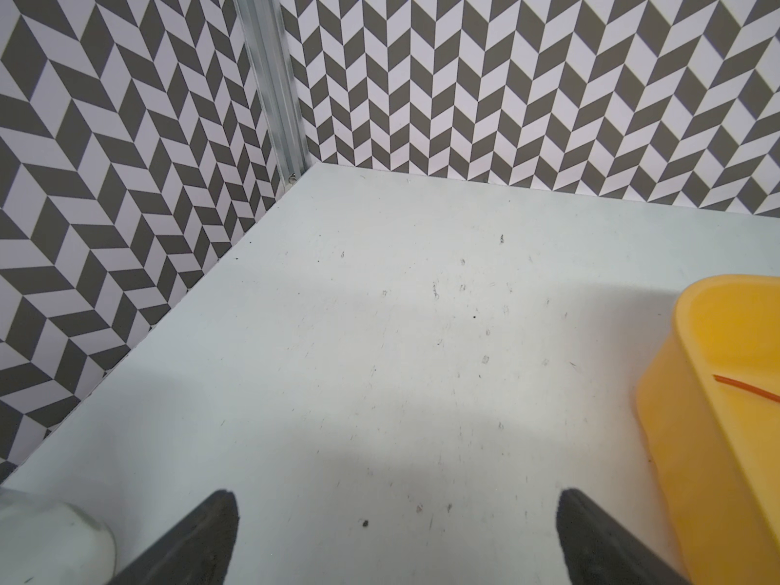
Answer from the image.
Would you need to slide right to line up with the yellow tray at (735, 447)?
A) No
B) Yes
=> B) Yes
From the camera, how far is the yellow tray at (735, 447)?
A) 10.0 cm
B) 14.3 cm
=> B) 14.3 cm
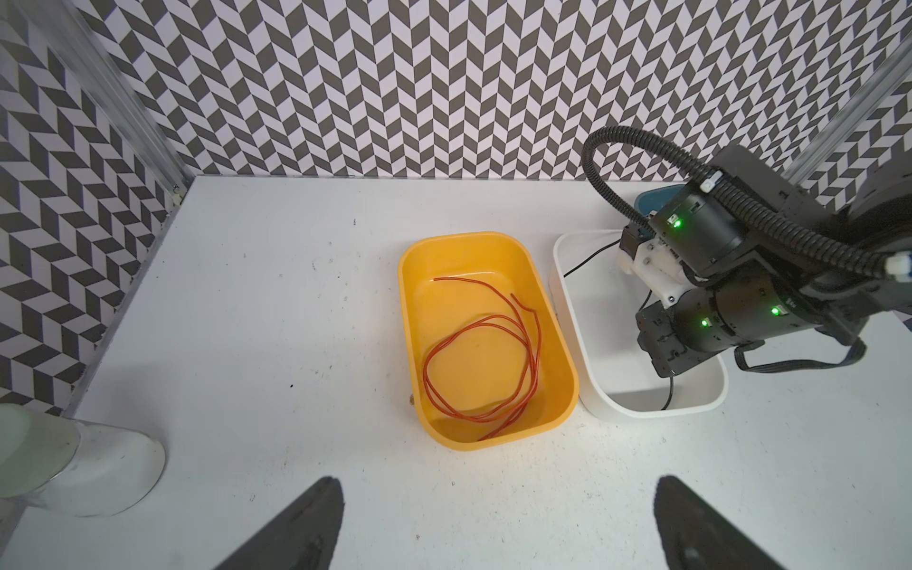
Would you need to slide right to line up with the orange plastic tub at (476, 371)?
A) Yes
B) No
=> B) No
From the camera, how far is the white tray at (600, 295)?
A) 79.2 cm
B) 49.5 cm
=> B) 49.5 cm
